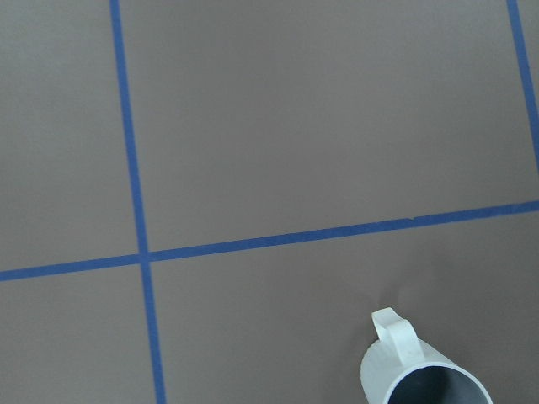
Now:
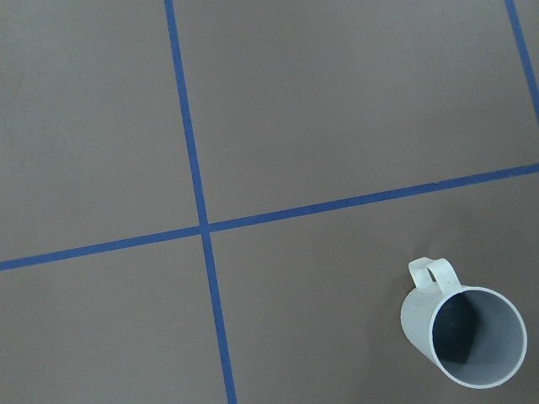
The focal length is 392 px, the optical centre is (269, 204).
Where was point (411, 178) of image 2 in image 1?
[383, 210]
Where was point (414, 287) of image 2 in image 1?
[377, 339]
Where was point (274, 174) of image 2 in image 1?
[227, 199]
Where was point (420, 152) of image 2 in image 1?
[396, 181]
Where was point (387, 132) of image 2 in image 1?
[359, 156]
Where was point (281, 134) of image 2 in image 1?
[237, 152]
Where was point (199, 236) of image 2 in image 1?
[137, 266]
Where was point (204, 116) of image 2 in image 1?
[149, 127]
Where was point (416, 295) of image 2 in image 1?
[377, 351]
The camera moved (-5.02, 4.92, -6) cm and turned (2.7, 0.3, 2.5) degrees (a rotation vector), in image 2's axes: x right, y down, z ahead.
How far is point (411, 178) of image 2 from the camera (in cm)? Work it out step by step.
Same point in image 1: (383, 210)
Lens distortion: small
With the camera's turn undone = (383, 210) rotated by (-2.7, -0.3, -2.5) degrees = (382, 224)
Shift in y = 224 - 178 = 46 px
Pixels from centre = 224 - 204 = 20 px
Depth = (focal length * move down - pixels from centre * move ahead) / shift = (392 * 4.92 - 20 * (-6)) / 46 = (1928.64 - (-120)) / 46 = 2048.64 / 46 = 44.5 cm
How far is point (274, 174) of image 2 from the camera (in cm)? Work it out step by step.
Same point in image 1: (227, 199)
Lens distortion: small
With the camera's turn undone = (227, 199) rotated by (-2.7, -0.3, -2.5) degrees = (225, 219)
Shift in x = 225 - 274 = -49 px
Pixels from centre = 225 - 269 = -44 px
Depth = (focal length * move right - pixels from centre * move ahead) / shift = (392 * (-5.02) - (-44) * (-6)) / (-49) = (-1967.84 - 264) / (-49) = -2231.84 / (-49) = 45.5 cm
